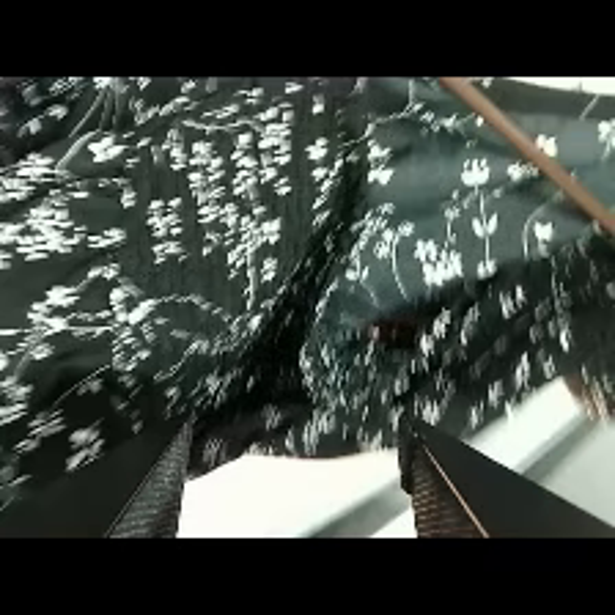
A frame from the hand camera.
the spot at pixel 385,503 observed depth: 48.1 centimetres
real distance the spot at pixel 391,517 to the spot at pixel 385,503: 1.4 centimetres
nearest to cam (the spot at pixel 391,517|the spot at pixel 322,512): the spot at pixel 322,512
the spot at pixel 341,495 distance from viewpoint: 43.5 centimetres
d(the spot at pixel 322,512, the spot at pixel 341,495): 2.2 centimetres
